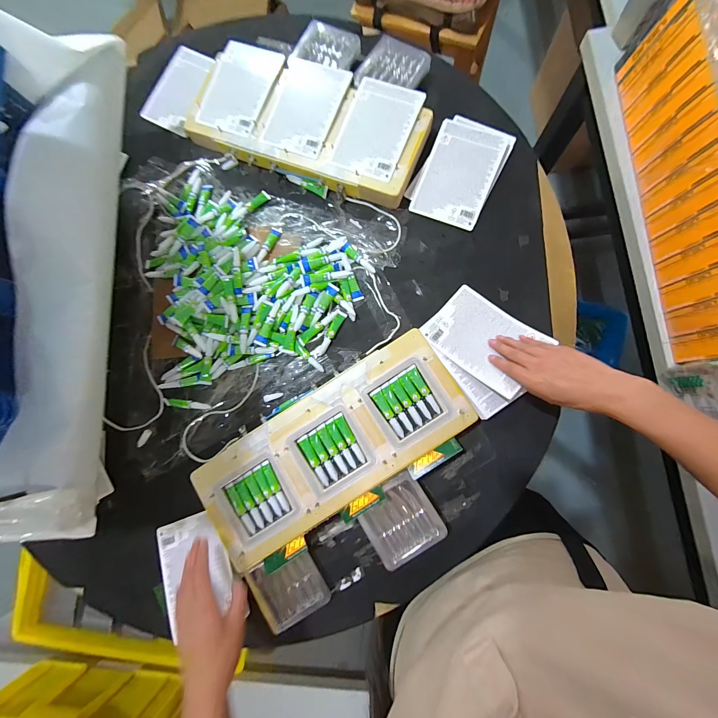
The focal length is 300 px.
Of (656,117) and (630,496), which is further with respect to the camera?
(630,496)

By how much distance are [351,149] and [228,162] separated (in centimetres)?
23.8

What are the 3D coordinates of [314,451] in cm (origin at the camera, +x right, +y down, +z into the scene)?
(-6.9, 14.2, 46.5)

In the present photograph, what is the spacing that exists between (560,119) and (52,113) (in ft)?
2.935

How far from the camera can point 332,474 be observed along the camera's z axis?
46.1cm

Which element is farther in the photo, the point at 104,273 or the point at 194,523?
the point at 194,523

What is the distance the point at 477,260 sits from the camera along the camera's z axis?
50.9cm

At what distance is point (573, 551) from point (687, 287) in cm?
39.7

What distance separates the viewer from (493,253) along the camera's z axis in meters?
0.505

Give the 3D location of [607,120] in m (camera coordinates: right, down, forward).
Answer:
(0.430, -0.412, 0.523)

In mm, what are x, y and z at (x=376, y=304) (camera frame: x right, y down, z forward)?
(31, -94, 520)

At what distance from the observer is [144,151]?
0.601 m

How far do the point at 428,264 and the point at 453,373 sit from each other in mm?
191

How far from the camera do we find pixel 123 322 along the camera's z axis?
22.16 inches

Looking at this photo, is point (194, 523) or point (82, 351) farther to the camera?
point (194, 523)

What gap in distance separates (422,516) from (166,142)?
826 mm

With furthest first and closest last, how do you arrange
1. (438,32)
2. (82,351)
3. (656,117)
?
(438,32)
(656,117)
(82,351)

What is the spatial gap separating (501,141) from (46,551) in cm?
102.6

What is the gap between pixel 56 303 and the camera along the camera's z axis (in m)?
0.379

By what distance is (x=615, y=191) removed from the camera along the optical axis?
0.517 meters

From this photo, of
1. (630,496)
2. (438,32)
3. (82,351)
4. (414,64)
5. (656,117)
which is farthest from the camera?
(630,496)

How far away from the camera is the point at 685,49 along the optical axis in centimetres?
41.9

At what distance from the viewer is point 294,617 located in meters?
0.459
